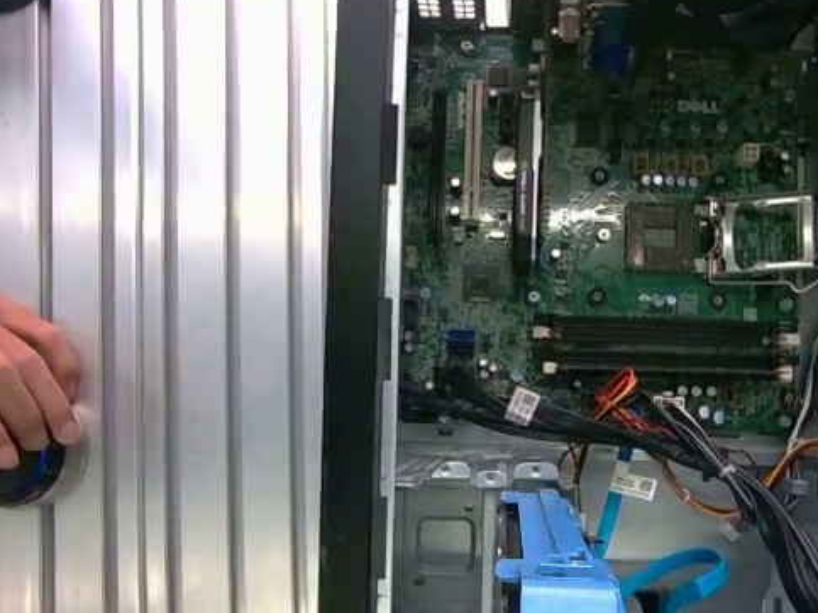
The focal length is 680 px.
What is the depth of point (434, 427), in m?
0.418
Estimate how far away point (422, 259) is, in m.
0.411
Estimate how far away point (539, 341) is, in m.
0.400
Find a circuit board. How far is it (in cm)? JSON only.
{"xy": [639, 146], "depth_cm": 41.6}
